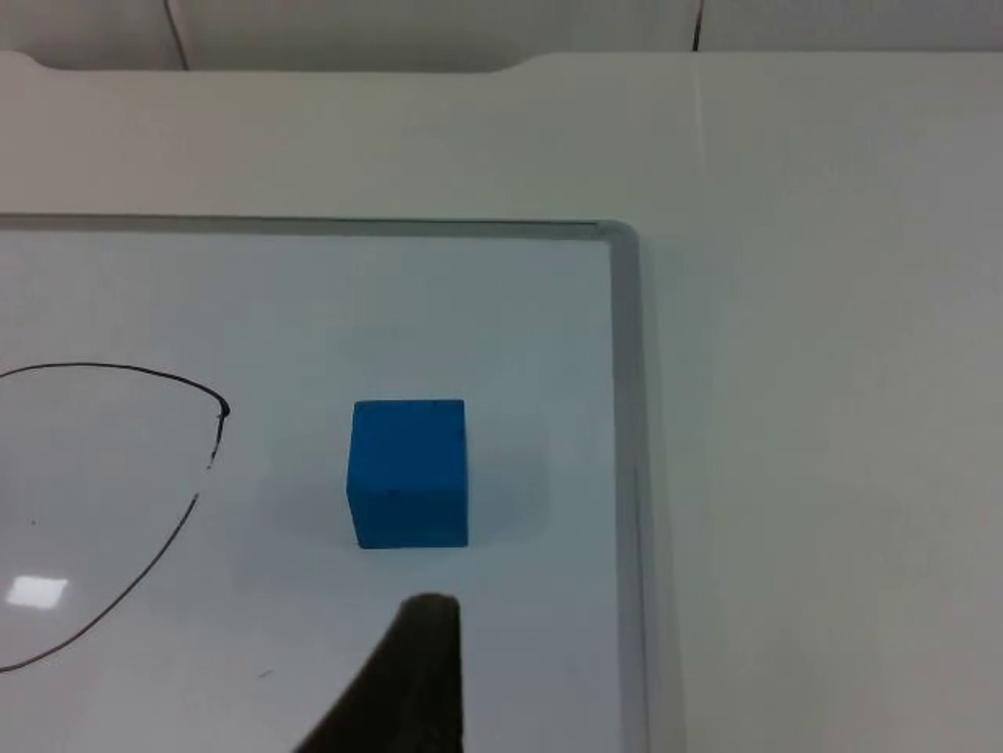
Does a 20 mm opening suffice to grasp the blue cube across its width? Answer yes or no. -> No.
